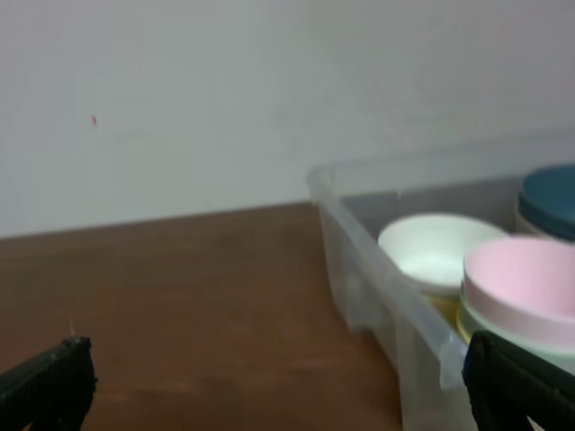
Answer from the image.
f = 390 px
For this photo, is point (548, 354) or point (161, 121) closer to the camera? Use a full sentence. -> Between point (161, 121) and point (548, 354), the nearer to the camera turns out to be point (548, 354).
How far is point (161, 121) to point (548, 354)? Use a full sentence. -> Point (548, 354) lies at a distance from point (161, 121) of about 51.2 centimetres.
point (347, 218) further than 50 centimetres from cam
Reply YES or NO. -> NO
